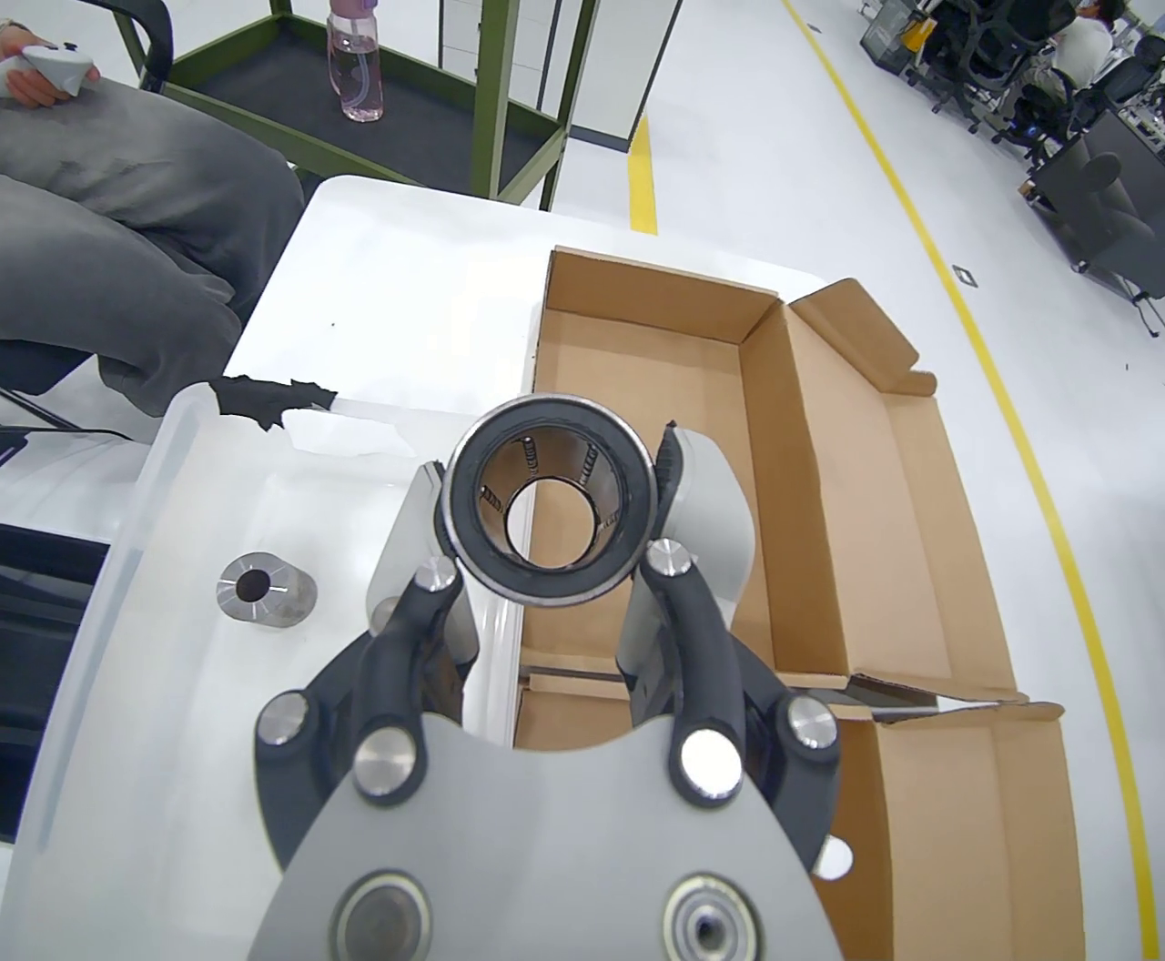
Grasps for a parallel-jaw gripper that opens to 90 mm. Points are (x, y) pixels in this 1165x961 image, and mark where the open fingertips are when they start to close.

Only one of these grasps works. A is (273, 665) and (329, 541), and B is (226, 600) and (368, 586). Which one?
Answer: A

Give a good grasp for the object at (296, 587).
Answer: [[266, 646], [297, 544]]

